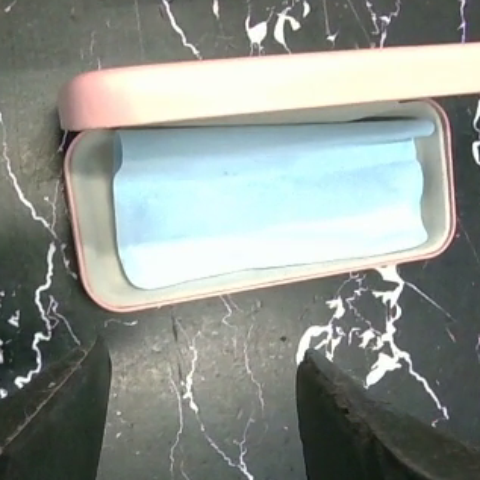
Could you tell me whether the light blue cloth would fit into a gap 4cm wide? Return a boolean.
false
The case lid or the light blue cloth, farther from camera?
light blue cloth
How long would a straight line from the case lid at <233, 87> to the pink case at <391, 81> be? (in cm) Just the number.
4.7
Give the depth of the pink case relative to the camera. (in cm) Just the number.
16.6
